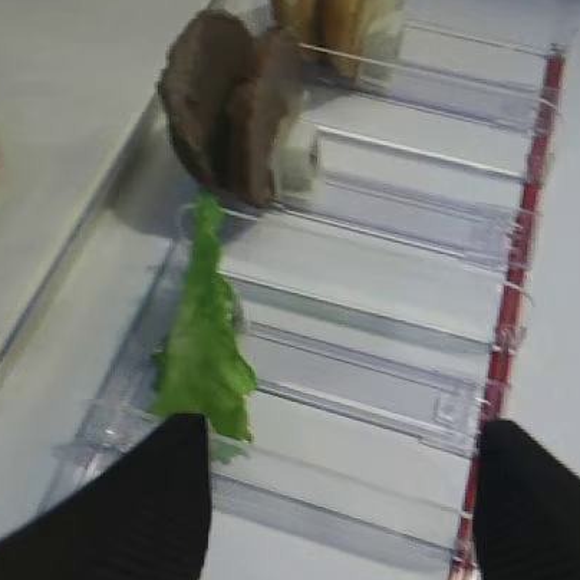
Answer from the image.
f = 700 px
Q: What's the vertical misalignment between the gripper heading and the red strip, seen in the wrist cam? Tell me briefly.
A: Jog 15.1 centimeters down.
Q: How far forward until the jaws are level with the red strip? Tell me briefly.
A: About 13.4 centimeters along the axis.
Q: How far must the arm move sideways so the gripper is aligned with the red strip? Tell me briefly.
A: Maybe 4.8 centimeters right.
